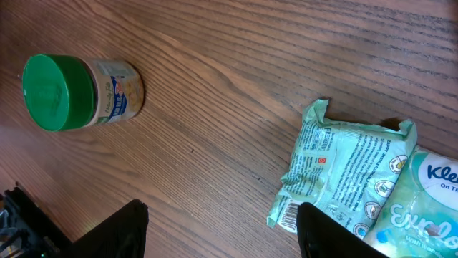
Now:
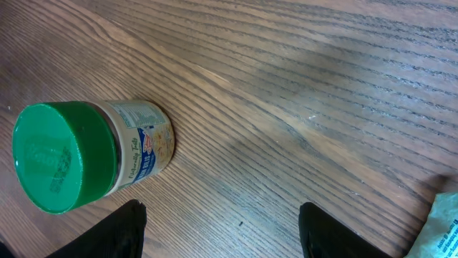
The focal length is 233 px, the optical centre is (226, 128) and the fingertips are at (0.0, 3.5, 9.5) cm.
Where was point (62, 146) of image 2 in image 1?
[55, 83]
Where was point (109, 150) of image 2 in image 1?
[88, 88]
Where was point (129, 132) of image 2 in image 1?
[104, 77]
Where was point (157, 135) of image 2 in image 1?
[127, 84]
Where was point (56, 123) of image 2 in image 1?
[51, 67]
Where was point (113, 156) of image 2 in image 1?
[91, 92]
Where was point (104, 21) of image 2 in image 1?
out of view
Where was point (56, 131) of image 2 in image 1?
[51, 73]
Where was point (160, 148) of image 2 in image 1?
[130, 94]
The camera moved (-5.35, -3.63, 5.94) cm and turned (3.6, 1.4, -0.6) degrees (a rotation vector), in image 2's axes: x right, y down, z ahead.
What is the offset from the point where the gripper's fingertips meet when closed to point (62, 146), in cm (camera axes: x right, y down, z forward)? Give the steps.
Same point in image 1: (55, 83)
Lens distortion: small
Without the rotation = (55, 83) rotated by (-3.6, -1.4, 0.6) degrees = (48, 96)
Disparity in y = 96 - 146 = -50 px
Pixels from centre = 96 - 128 = -32 px
Depth = (focal length · move down - pixels from centre · move ahead) / disparity = (233 · (-3.63) - (-32) · 5.94) / (-50) = (-845.79 - (-190.08)) / (-50) = -655.71 / (-50) = 13.1 cm
Right of the camera ≈ -9.4 cm
Down from the camera ≈ 1.1 cm
Offset = (right, down, depth) - fingertips = (-9.4, 1.1, 13.1) - (0.0, 3.5, 9.5) = (-9.4, -2.4, 3.6) cm
Between the fingers? no
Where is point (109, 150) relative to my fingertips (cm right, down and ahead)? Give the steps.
Same point in image 1: (88, 88)
Lens distortion: small
Without the rotation = (88, 88) rotated by (-3.6, -1.4, 0.6) degrees = (82, 101)
Disparity in y = 101 - 150 = -49 px
Pixels from centre = 101 - 128 = -27 px
Depth = (focal length · move down - pixels from centre · move ahead) / disparity = (233 · (-3.63) - (-27) · 5.94) / (-49) = (-845.79 - (-160.38)) / (-49) = -685.41 / (-49) = 14.0 cm
Right of the camera = (x - centre x) · depth / focal length = (109 - 226) · 14.0 / 233 = -7.0 cm
Down from the camera = (y - centre y) · depth / focal length = (150 - 128) · 14.0 / 233 = 1.3 cm
Offset = (right, down, depth) - fingertips = (-7.0, 1.3, 14.0) - (0.0, 3.5, 9.5) = (-7.0, -2.2, 4.5) cm
Between the fingers? no
